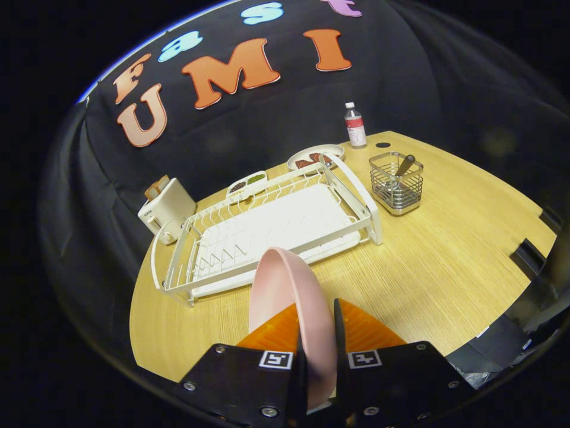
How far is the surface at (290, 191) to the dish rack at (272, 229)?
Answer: Roughly 148 mm
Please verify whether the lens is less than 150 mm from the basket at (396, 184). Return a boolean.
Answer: False
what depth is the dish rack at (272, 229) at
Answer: Roughly 397 mm
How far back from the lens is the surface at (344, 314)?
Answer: Roughly 106 mm
